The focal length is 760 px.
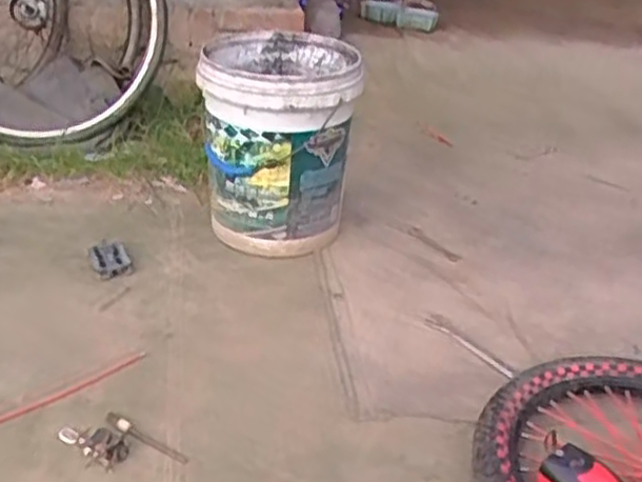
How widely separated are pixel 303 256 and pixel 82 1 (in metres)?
1.01

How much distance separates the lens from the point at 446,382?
1.20m

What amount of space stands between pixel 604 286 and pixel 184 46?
4.269ft

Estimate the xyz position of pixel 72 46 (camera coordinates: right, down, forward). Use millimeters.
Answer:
(-664, -518, 2044)

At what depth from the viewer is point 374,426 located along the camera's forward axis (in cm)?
111.0

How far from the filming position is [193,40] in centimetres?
211.6

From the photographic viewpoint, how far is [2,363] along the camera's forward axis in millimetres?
1149

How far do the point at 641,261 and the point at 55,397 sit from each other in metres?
1.13

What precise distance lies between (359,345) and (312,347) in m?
0.08

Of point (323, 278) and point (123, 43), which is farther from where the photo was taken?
point (123, 43)

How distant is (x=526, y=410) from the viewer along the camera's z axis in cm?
107.6

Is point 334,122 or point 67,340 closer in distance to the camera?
point 67,340

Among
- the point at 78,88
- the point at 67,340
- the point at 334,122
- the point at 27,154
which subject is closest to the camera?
the point at 67,340

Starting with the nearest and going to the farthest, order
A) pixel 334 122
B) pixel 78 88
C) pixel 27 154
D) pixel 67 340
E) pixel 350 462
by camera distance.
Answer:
pixel 350 462 → pixel 67 340 → pixel 334 122 → pixel 27 154 → pixel 78 88

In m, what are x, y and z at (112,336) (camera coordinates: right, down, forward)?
(-0.339, 0.154, 1.237)

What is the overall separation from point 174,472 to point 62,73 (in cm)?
127.7

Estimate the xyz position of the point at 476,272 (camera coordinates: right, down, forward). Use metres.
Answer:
(0.302, 0.060, 1.487)

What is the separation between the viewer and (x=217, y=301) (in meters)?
1.39

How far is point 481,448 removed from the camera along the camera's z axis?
1.00 meters

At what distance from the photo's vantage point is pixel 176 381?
3.772ft

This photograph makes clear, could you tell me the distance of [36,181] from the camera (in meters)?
1.70

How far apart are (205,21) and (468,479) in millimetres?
1500
